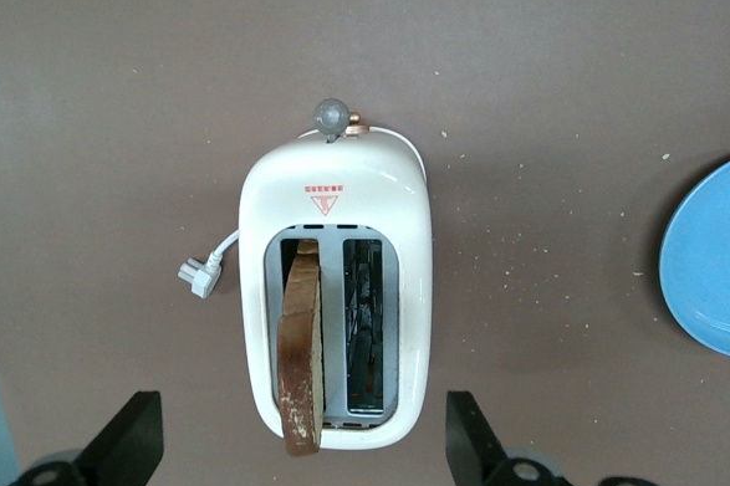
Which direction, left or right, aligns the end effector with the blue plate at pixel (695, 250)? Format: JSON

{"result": "right"}

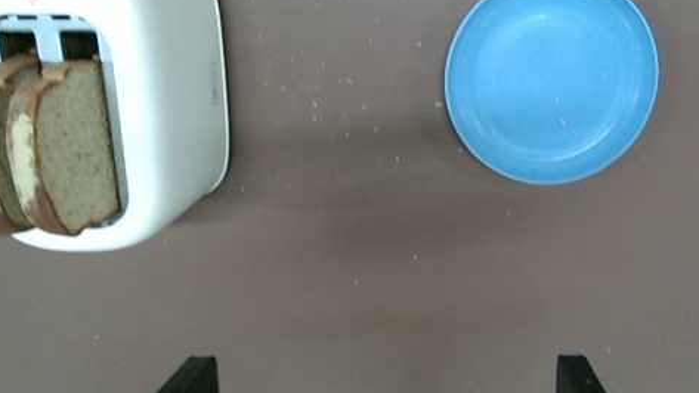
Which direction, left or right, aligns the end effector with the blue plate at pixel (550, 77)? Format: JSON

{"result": "right"}

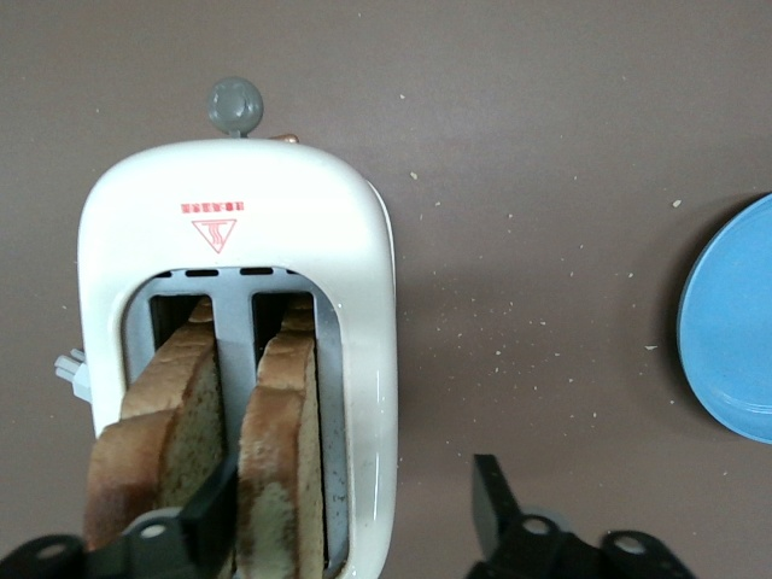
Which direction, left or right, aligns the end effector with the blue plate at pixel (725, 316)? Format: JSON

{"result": "right"}

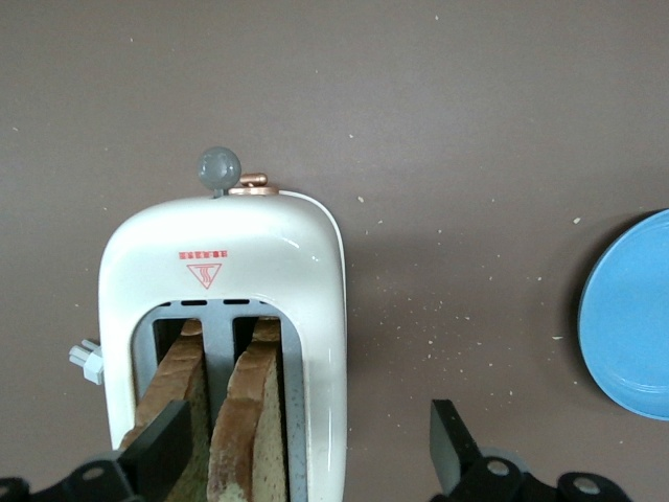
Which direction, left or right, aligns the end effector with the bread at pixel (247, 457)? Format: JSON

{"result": "left"}

